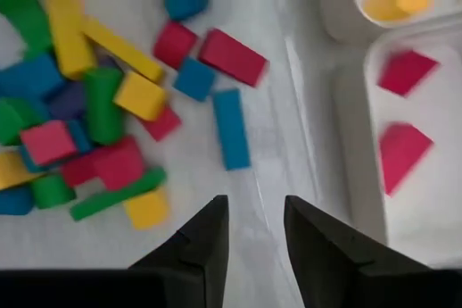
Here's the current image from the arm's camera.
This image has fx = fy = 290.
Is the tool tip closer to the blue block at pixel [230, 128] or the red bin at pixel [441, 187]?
The blue block
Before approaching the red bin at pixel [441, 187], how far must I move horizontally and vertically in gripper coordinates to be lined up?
20.6 cm right, 7.2 cm down
